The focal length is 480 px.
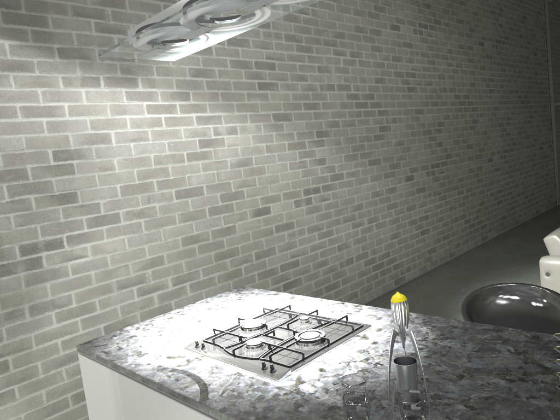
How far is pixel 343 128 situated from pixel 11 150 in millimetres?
3093

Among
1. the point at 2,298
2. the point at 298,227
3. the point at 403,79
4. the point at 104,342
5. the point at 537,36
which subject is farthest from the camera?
the point at 537,36

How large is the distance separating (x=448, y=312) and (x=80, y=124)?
3.57m

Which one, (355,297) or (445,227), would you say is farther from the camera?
(445,227)

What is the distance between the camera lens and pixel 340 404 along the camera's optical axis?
127 cm

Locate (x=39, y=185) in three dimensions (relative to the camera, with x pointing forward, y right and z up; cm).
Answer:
(285, -141, 14)

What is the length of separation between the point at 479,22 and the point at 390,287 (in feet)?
14.6

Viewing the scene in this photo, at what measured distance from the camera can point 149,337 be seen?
1.98 meters

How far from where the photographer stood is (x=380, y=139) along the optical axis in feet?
17.6

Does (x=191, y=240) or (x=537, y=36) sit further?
(x=537, y=36)

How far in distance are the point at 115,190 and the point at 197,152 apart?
713 mm

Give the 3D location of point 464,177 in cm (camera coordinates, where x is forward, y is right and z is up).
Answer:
(683, 259, 46)

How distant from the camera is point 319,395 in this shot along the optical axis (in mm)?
1338

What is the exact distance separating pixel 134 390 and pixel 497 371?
1.17 m

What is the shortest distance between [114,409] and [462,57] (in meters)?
6.61

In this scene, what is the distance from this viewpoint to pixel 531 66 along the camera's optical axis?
8.85m

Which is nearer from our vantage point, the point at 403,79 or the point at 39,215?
the point at 39,215

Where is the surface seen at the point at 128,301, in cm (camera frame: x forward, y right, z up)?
(324, -101, -61)

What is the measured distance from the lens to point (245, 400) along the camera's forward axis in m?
1.36

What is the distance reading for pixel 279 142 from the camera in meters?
4.25

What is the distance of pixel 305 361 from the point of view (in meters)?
1.54

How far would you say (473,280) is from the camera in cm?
549

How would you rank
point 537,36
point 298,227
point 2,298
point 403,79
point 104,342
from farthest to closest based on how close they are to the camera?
point 537,36 → point 403,79 → point 298,227 → point 2,298 → point 104,342
